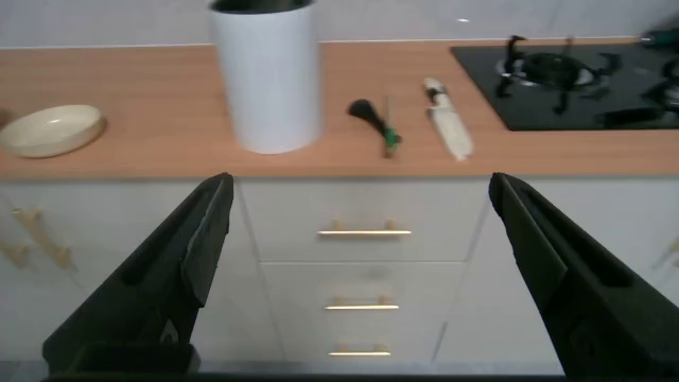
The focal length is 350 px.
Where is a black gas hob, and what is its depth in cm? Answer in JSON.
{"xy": [574, 79], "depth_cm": 67.2}
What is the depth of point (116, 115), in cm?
61.5
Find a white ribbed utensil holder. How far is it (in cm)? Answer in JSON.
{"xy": [268, 72], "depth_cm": 43.3}
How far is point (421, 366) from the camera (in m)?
0.927
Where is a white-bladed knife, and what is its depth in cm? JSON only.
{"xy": [448, 118], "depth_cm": 56.1}
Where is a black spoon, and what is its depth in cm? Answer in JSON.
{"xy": [370, 118], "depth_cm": 56.6}
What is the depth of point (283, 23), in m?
0.408
